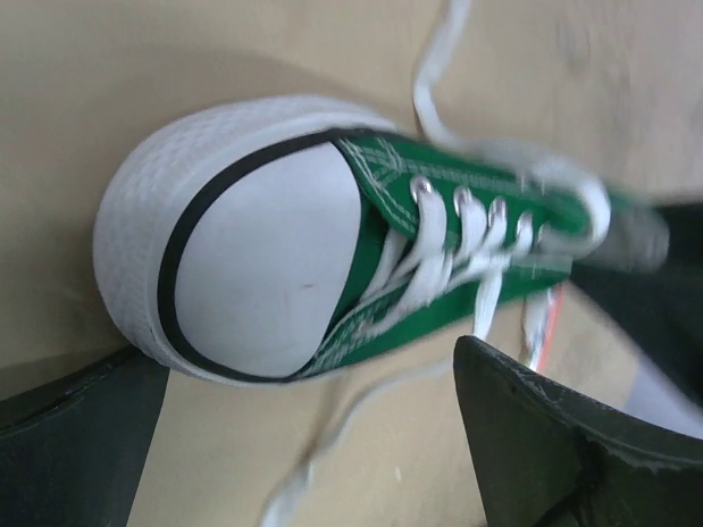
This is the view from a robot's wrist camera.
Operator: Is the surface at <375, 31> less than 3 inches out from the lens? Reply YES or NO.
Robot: NO.
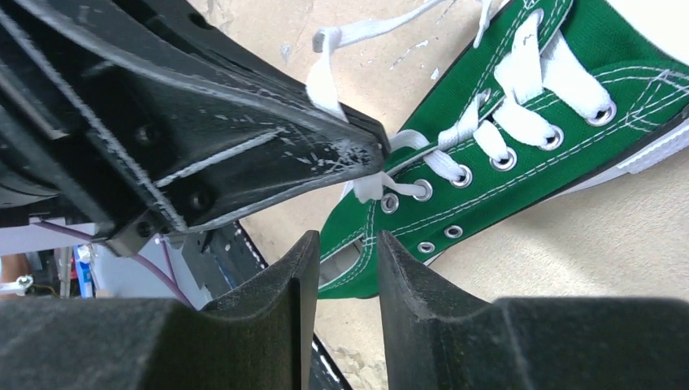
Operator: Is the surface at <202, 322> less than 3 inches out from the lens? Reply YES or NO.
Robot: YES.
